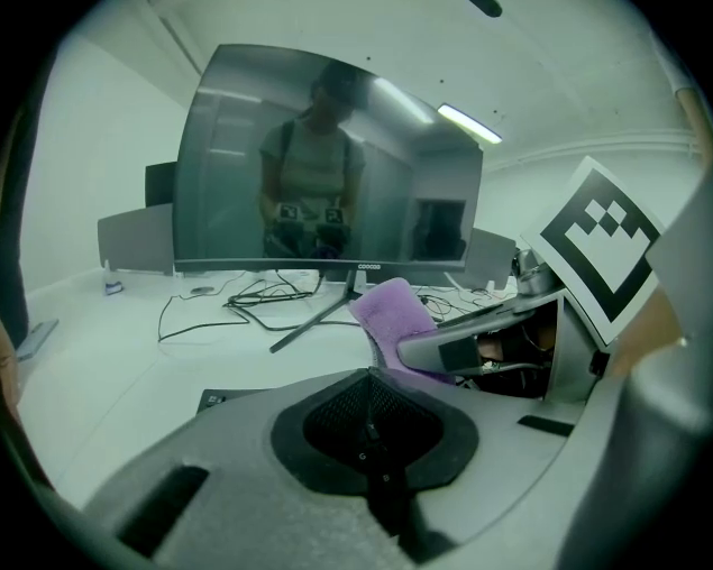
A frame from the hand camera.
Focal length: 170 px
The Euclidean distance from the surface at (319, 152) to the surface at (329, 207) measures 8.2 cm.
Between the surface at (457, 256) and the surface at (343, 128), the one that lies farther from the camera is the surface at (457, 256).
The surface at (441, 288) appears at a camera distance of 58.7 cm.
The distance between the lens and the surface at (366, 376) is 9.9 cm.
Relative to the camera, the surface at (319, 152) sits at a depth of 20.4 cm.
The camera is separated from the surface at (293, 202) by 21.7 cm.
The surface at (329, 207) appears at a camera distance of 23.9 cm.
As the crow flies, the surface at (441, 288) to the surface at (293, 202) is 56.3 cm.
